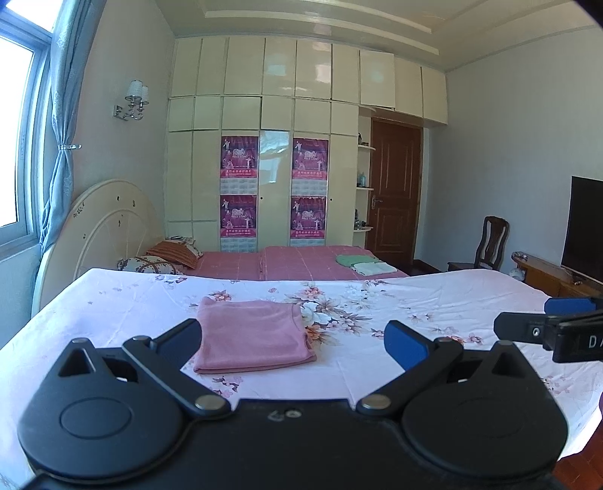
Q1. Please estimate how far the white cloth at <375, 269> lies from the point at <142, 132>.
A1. Measured in 3D, the distance from the white cloth at <375, 269> to the point at <142, 132> is 2.10 metres.

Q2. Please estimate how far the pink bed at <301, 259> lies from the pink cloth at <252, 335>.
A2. Measured in 3D, the distance from the pink bed at <301, 259> to the pink cloth at <252, 335> is 1.55 metres.

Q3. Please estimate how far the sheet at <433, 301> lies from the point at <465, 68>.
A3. Measured in 3D, the distance from the sheet at <433, 301> to the point at <465, 68> is 3.32 metres.

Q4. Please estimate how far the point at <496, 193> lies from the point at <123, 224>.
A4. Measured in 3D, the distance from the point at <496, 193> to the point at <123, 224> is 3.33 metres.

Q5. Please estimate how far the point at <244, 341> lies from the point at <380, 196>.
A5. Measured in 3D, the distance from the point at <244, 341> to the point at <380, 196> is 3.34 metres.

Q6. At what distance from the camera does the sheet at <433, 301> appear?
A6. The camera sees the sheet at <433, 301> at a depth of 0.83 metres.

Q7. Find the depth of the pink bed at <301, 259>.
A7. From the viewpoint of this photo, the pink bed at <301, 259> is 2.14 metres away.

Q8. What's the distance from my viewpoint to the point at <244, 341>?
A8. The camera's distance to the point at <244, 341> comes out to 0.58 metres.

